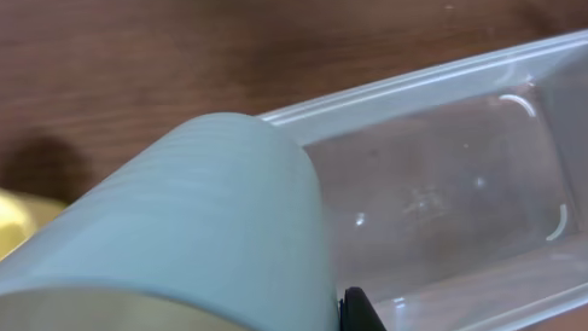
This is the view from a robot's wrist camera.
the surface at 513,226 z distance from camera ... 35 centimeters
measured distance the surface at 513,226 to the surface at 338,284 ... 18 centimeters
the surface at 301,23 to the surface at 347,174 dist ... 15 centimeters
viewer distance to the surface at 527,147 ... 36 centimeters
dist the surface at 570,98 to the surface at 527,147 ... 6 centimeters
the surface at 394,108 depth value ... 36 centimeters
